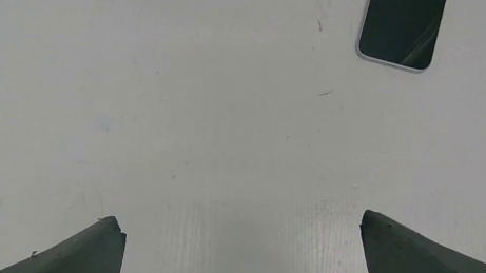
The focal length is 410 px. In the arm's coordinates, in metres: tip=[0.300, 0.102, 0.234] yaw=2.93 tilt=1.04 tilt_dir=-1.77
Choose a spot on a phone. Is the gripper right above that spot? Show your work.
Phone: at (403, 20)
Where the gripper would land: (249, 232)
Error right in the picture ≈ 0.145 m
Error up in the picture ≈ 0.197 m
Picture right, in the arm's axes = (cos(yaw), sin(yaw)) = (cos(2.93), sin(2.93)) = (-0.978, 0.210)
Picture up, in the arm's axes = (-sin(yaw), cos(yaw)) = (-0.210, -0.978)
Move = error right × picture right + error up × picture up = 0.145 × (-0.978, 0.210) + 0.197 × (-0.210, -0.978) = (-0.183, -0.162) m
Target = tip + move = (0.300, 0.102) + (-0.183, -0.162) = (0.117, -0.060) m
Length of the move = √((-0.183)² + (-0.162)²) = 0.244 m
Lined up (within 0.02 m)? 0.244 ≥ 0.02, so no
